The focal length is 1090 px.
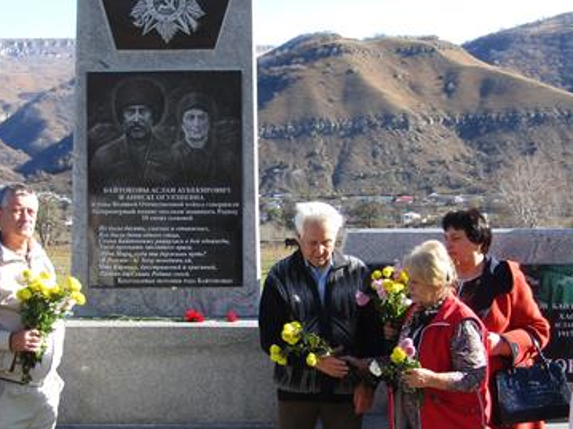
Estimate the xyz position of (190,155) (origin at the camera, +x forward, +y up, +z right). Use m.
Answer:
(6.49, 0.35, -0.57)

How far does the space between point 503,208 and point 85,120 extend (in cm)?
6783

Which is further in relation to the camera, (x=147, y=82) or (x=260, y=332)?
(x=147, y=82)

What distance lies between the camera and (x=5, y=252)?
500 cm

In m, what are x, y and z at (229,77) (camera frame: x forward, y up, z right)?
(6.52, 0.80, -0.34)

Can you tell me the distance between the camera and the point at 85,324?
5972 mm

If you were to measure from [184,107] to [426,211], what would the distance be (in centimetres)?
6366

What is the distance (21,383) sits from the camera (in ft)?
16.4

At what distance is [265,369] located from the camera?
233 inches

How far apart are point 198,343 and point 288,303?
902mm

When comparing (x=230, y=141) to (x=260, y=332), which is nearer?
(x=260, y=332)

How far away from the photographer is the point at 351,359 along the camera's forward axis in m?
5.12

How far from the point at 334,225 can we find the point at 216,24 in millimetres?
1852

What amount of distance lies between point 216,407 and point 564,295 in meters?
2.06

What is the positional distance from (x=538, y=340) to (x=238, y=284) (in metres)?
1.91

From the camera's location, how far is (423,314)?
506 centimetres

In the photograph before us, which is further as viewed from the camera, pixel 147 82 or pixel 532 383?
pixel 147 82

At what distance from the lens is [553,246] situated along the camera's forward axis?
617 cm

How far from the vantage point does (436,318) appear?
4.99m

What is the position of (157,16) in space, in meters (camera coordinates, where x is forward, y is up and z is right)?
(6.52, 1.16, -0.76)

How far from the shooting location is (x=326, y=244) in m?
5.19
